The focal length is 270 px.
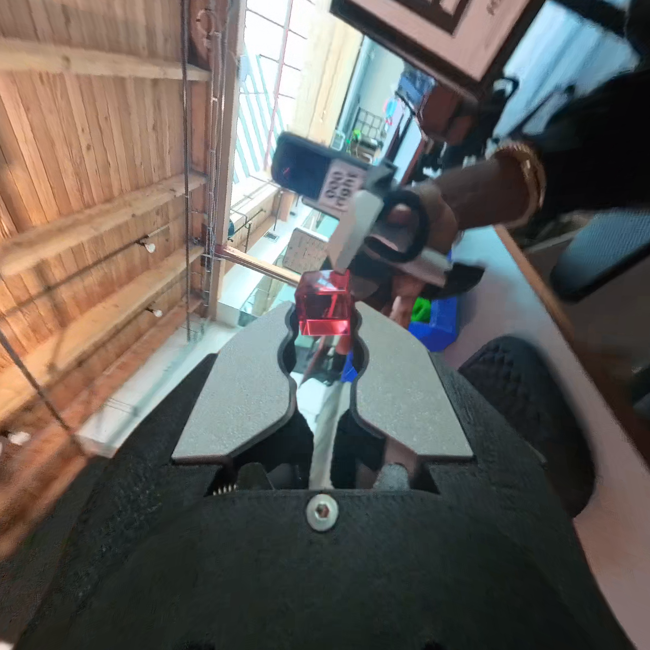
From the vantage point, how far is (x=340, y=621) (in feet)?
0.125

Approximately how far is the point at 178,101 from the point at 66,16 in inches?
56.98

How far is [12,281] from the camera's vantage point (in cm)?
240.2

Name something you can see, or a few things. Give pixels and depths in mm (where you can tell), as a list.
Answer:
- clear red cube (323,306)
- blue bin (432,330): 410 mm

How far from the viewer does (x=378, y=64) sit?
15.290ft

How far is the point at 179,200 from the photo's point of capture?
4.225 metres

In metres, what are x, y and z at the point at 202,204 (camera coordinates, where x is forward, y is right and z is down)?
(4.579, -2.049, -2.021)

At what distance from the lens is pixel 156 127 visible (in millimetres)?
3243

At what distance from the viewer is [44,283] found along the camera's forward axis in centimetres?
268.9

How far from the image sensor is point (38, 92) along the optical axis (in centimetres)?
205.2

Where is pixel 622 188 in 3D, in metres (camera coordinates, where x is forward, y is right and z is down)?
(0.217, 0.237, -0.109)

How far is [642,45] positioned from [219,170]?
4.858m

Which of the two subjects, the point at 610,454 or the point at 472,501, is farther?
the point at 610,454

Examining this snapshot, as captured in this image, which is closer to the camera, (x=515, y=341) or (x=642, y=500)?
(x=642, y=500)

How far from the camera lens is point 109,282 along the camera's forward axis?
351.7 cm

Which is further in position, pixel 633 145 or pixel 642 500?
pixel 633 145

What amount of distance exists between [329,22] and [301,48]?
1.853ft

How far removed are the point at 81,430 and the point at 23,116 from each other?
404.5cm
